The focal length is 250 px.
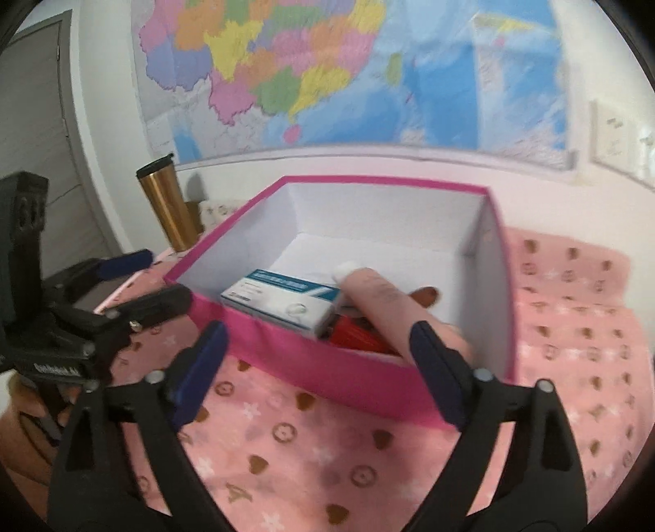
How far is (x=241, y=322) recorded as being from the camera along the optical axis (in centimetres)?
16.5

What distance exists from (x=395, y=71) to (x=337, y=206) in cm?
21.0

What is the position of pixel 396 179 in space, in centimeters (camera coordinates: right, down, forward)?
(9.9, -9.6, 29.5)

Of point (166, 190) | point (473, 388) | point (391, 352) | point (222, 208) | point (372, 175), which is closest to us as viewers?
point (473, 388)

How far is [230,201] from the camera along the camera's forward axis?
0.49m

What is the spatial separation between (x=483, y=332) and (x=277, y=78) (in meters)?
0.42

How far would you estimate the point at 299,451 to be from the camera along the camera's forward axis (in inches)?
6.30

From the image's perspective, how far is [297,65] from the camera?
11.20 inches

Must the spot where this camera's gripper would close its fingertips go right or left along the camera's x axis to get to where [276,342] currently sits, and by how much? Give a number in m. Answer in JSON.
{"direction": "left", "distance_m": 0.028}

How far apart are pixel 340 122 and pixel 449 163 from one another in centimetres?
15.8

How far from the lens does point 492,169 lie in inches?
9.84

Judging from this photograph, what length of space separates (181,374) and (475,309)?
0.903 feet

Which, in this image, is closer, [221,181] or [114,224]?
[221,181]

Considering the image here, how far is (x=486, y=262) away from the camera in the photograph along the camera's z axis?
0.23 meters

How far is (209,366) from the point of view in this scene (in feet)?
0.26

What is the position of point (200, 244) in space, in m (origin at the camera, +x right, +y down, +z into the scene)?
(-0.126, -0.013, 0.250)

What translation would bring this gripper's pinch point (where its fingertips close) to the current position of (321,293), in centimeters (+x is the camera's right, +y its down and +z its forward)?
(0.3, -0.1, 11.4)

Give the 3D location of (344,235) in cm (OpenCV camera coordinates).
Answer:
(4.2, -3.2, 38.6)

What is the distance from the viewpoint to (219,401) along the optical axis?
20.6 centimetres

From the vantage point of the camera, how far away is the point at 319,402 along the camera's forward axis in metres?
0.20

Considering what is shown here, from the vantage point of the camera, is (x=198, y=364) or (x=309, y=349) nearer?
(x=198, y=364)

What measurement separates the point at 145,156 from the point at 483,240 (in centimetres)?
86.0

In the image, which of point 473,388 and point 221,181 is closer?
point 473,388

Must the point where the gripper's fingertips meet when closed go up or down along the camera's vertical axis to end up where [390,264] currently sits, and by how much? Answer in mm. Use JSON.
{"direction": "up", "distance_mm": 25}

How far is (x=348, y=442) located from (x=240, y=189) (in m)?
0.47

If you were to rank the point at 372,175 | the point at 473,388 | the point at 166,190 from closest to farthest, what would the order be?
1. the point at 473,388
2. the point at 372,175
3. the point at 166,190

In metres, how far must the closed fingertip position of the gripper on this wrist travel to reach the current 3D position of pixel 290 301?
0.11
